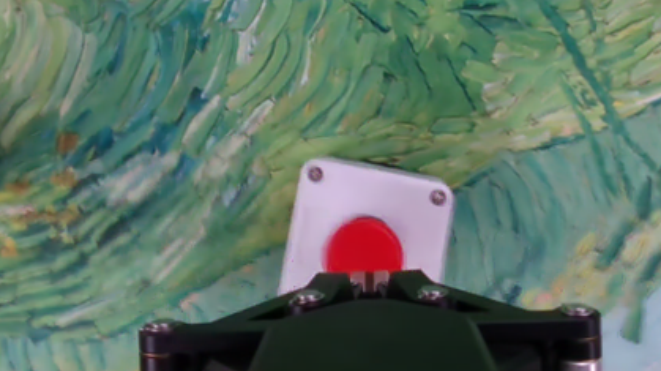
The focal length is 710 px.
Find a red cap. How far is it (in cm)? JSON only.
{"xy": [363, 248], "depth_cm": 30.4}
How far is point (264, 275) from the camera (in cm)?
39.9
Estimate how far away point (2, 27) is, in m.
0.408
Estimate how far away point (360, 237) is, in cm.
30.5
